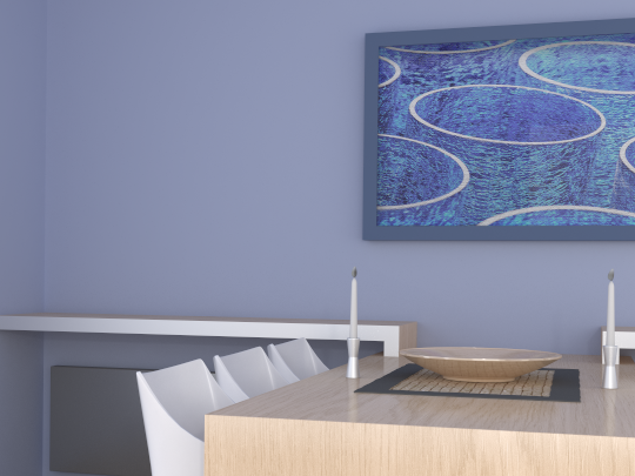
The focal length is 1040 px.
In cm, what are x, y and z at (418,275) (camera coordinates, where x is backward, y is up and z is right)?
(-458, -17, 44)

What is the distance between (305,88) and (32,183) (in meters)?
1.38

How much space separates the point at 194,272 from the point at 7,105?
1140 millimetres

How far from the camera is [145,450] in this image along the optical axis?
4778 mm

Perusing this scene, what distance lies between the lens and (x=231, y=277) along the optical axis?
479cm

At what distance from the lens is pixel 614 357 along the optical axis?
305 cm

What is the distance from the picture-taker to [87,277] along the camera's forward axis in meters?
4.97

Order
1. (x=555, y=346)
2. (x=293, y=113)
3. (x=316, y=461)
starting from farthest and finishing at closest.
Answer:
(x=293, y=113) → (x=555, y=346) → (x=316, y=461)

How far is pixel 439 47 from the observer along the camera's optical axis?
4528 mm

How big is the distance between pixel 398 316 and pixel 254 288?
673 mm

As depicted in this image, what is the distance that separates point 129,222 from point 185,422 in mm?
2205

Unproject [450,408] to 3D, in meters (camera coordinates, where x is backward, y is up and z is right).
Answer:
(-2.52, -0.41, 0.32)

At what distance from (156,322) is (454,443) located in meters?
2.39

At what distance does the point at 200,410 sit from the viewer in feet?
9.59

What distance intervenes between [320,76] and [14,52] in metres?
1.41

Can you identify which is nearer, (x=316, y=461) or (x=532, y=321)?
(x=316, y=461)

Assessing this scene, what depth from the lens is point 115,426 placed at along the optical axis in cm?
482

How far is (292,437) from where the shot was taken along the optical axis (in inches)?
89.7

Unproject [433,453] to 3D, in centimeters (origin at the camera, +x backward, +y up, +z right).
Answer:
(-220, -46, 24)

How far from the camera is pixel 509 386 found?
305 cm

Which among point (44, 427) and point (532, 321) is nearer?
point (532, 321)

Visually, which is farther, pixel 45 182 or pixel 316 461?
pixel 45 182

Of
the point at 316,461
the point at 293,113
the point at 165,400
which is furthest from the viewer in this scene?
the point at 293,113
